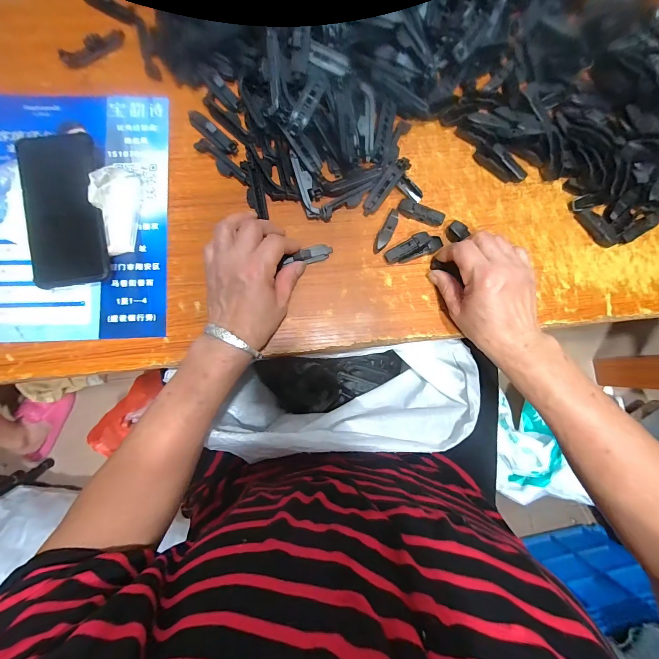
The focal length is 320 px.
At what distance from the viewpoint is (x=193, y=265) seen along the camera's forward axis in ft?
1.19

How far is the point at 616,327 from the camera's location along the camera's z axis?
3.320 ft

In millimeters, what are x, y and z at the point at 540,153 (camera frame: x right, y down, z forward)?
(250, -209, 384)

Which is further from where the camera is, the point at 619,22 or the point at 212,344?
the point at 619,22

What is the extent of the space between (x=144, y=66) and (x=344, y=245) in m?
0.32

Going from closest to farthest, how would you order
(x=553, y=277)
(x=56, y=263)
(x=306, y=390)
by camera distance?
(x=56, y=263)
(x=553, y=277)
(x=306, y=390)

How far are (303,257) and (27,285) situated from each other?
0.31 m

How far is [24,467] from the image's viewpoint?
2.793ft

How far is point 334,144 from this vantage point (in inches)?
14.53

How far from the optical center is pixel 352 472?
349 mm

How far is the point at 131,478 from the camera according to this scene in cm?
26.8

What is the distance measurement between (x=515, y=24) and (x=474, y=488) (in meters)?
0.58

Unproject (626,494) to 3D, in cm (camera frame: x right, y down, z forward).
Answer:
(23.6, 13.2, 25.9)

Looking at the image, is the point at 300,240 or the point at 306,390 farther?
the point at 306,390

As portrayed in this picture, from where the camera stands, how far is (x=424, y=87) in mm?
387

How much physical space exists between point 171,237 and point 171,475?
249 mm

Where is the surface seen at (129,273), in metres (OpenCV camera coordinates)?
(-0.221, -0.062, 0.359)

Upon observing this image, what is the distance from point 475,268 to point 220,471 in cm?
38.0

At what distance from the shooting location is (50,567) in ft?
0.77

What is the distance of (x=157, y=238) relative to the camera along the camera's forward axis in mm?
366

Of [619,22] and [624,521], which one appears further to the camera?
[619,22]

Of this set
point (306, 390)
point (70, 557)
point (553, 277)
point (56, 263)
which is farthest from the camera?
point (306, 390)

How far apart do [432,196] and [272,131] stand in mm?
196
